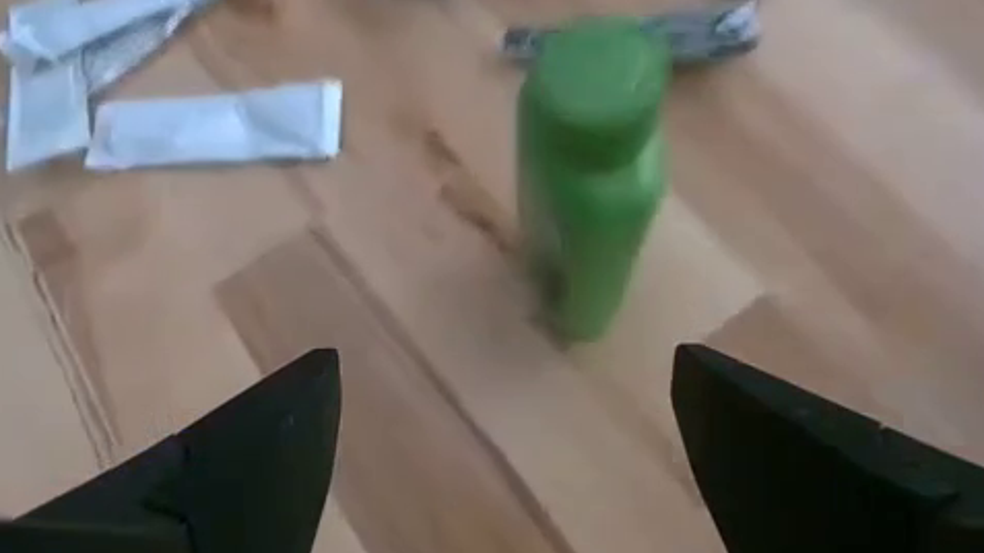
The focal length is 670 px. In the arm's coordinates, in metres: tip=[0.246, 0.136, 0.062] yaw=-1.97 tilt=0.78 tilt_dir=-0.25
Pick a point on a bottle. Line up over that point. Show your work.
Bottle: at (591, 143)
Where the gripper would land: (534, 440)
Gap right in the picture ≈ 0.014 m
Gap up in the picture ≈ 0.036 m
Picture right, in the arm's axes = (cos(yaw), sin(yaw)) = (cos(-1.97), sin(-1.97)) = (-0.389, -0.921)
Picture up, in the arm's axes = (-sin(yaw), cos(yaw)) = (0.921, -0.389)
Move = gap right * picture right + gap up * picture up = 0.014 * (-0.389, -0.921) + 0.036 * (0.921, -0.389) = (0.028, -0.027) m
New position = tip + move = (0.246, 0.136) + (0.028, -0.027) = (0.274, 0.109) m
Distance to move = sqrt(0.028^2 + (-0.027)^2) = 0.039 m
Lined up before moving (within 0.02 m)? 0.039 >= 0.02, so no
